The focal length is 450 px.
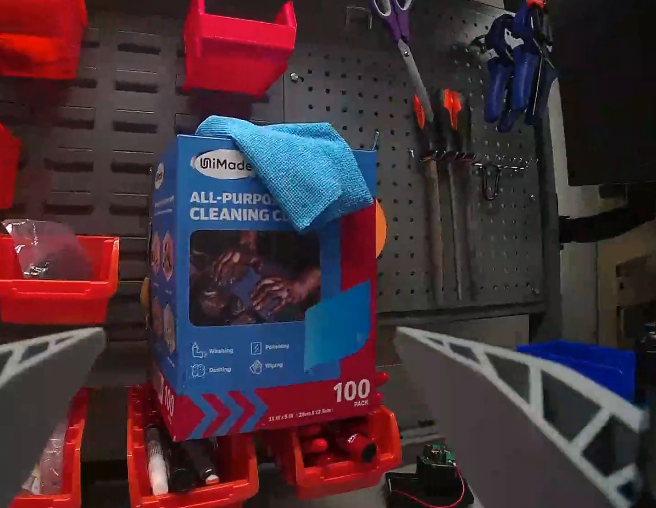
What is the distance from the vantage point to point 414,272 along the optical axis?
0.660m

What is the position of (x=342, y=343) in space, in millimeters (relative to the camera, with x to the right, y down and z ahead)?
(15, 78, 396)

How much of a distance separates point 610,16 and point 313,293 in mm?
498

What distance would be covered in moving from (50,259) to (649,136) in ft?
2.136

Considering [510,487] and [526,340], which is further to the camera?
[526,340]

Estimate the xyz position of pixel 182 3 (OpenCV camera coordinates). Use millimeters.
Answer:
(-177, -321, 514)

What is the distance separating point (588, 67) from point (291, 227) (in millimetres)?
440

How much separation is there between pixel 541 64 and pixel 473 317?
0.376 metres

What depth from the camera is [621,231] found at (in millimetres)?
677

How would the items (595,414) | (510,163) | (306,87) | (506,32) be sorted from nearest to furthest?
(595,414) < (306,87) < (506,32) < (510,163)

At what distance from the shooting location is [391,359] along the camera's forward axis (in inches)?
25.21

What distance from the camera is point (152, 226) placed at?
420 mm

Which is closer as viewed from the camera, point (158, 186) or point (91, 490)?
point (158, 186)

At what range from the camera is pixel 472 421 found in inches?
3.49

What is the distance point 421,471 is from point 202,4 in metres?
0.584

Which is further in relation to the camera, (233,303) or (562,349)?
(562,349)

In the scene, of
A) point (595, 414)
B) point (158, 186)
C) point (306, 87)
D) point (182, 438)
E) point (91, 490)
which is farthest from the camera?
point (306, 87)

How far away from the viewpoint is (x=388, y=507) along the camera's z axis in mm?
539

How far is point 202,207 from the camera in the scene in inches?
13.03

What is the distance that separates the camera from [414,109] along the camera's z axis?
2.177 feet

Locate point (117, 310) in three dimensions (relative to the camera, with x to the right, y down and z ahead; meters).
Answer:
(-0.237, 0.069, 0.483)

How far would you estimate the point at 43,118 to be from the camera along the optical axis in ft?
1.455

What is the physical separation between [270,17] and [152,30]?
16.3 centimetres
